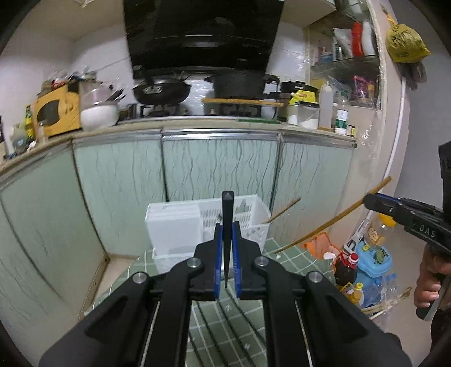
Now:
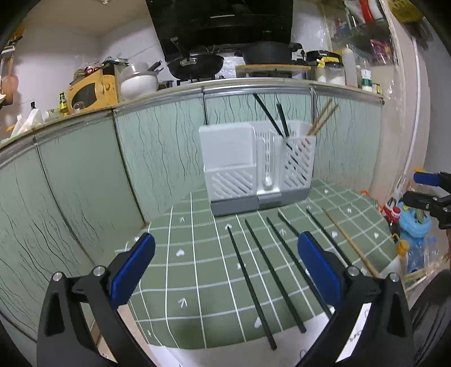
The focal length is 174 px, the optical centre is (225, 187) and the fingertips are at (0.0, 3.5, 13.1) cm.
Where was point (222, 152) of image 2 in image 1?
[169, 238]
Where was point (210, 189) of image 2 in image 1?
[160, 268]
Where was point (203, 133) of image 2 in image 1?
[150, 222]
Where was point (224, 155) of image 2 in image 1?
[172, 241]
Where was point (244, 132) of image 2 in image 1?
[191, 224]
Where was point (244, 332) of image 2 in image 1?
out of view
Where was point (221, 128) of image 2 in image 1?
[167, 215]
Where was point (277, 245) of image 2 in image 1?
[222, 322]
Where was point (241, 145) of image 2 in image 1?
[188, 234]
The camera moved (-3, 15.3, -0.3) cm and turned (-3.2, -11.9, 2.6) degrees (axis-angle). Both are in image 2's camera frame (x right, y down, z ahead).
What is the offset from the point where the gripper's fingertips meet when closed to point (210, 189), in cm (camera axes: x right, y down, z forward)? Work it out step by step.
In image 1: (160, 268)
Lens distortion: too large to triangulate
Depth by eye ≈ 35.1 cm
Right of the camera = (x - centre x) * depth / focal length = (210 - 225) * 35.1 / 174 = -3.0 cm
Down from the camera = (y - centre y) * depth / focal length = (189 - 187) * 35.1 / 174 = 0.4 cm
From the fingertips = (right, down, depth) - fingertips = (-3.0, 0.4, 35.1) - (0.0, 3.5, 13.1) = (-3.0, -3.1, 22.0) cm
Would closing now pinch that exact spot? no
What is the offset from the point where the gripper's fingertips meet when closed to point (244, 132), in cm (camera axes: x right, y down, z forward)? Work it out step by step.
In image 1: (191, 224)
Lens distortion: small
Without the rotation = (191, 224) rotated by (3.2, 11.9, -2.6) degrees = (229, 214)
Shift in y = 214 - 132 = 82 px
Pixels from centre = 214 - 187 = 27 px
Depth = (focal length * move down - pixels from centre * move ahead) / shift = (174 * 15.3 - 27 * (-0.3)) / 82 = (2662.2 - (-8.1)) / 82 = 2670.3 / 82 = 32.6 cm
Right of the camera ≈ 3.7 cm
Down from the camera ≈ -10.6 cm
From the fingertips = (right, down, depth) - fingertips = (3.7, -10.6, 32.6) - (0.0, 3.5, 13.1) = (3.7, -14.1, 19.5) cm
Would closing now pinch that exact spot? no
